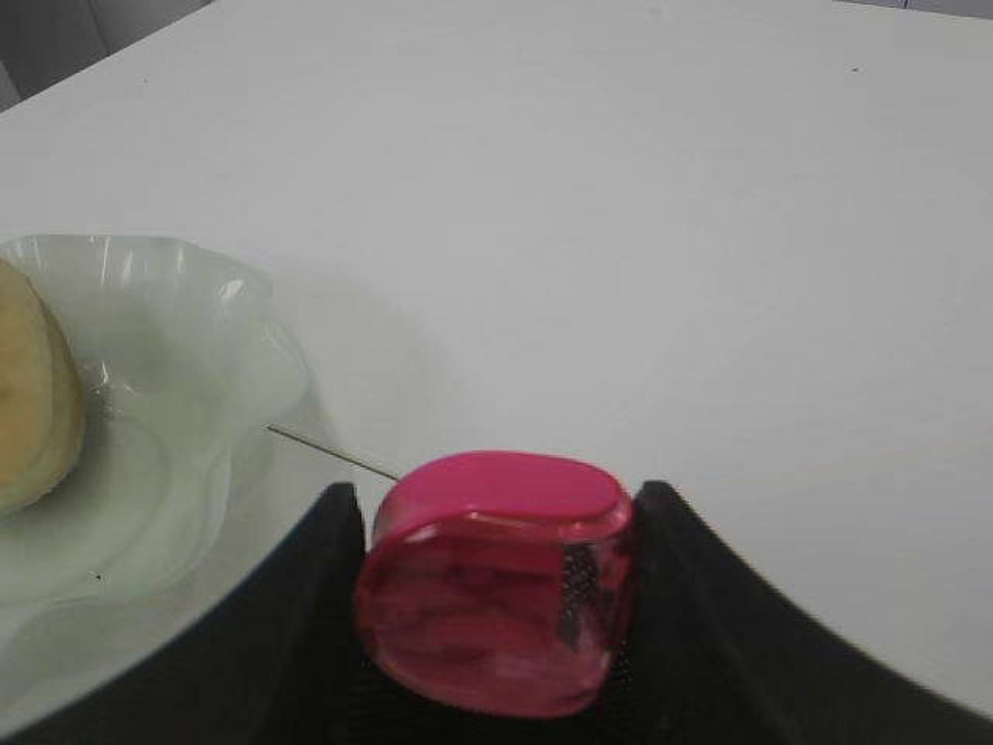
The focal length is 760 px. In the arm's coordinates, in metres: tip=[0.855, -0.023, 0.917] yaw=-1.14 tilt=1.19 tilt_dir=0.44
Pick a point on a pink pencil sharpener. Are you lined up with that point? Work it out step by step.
Pink pencil sharpener: pixel (497, 575)
Going straight down, the gripper lands at: (492, 502)
Error right in the image ≈ 0.001 m
Error up in the image ≈ -0.018 m
Image right, in the arm's axes = (cos(yaw), sin(yaw)) = (cos(-1.14), sin(-1.14)) = (0.418, -0.909)
Image up, in the arm's axes = (-sin(yaw), cos(yaw)) = (0.909, 0.418)
Move = error right × image right + error up × image up = 0.001 × (0.418, -0.909) + (-0.018) × (0.909, 0.418) = (-0.016, -0.008) m
New position = tip + move = (0.855, -0.023) + (-0.016, -0.008) = (0.839, -0.031) m
Length of the move = √((-0.016)² + (-0.008)²) = 0.018 m
Lined up (within 0.02 m)? 0.018 < 0.02, so yes
